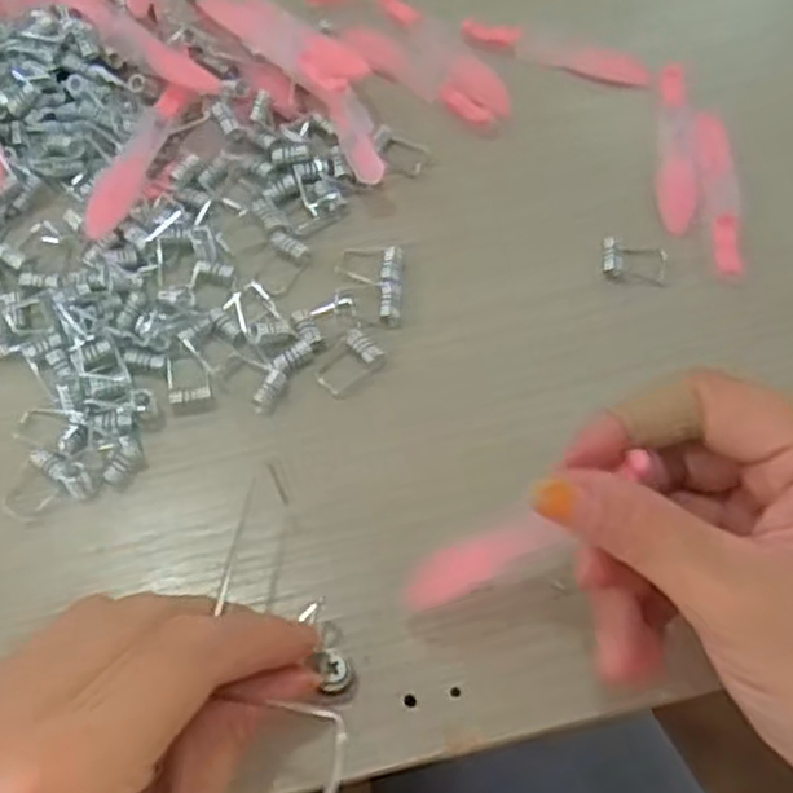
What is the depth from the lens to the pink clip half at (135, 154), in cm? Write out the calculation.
Edge pixels: (189, 91), (85, 235)
True size parallel to the image plane: about 6.5 cm
Size in the image = sqrt((189 - 85)^2 + (235 - 91)^2) = 178 px
Focal length: about 960 px
Distance from the camera = focal length * true size / size in the image = 960 * 6.5 / 178 = 35.1 cm
